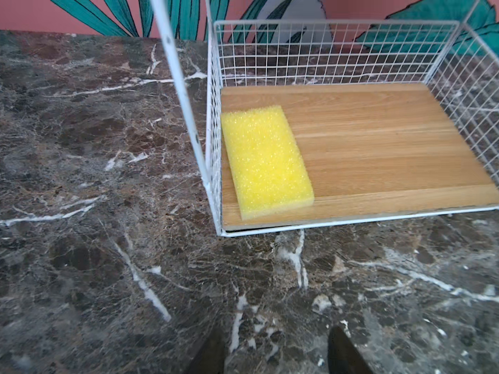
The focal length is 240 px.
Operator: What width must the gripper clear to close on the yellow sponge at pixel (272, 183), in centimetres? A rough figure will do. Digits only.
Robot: 7
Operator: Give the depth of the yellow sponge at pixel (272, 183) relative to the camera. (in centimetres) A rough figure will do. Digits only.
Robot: 22
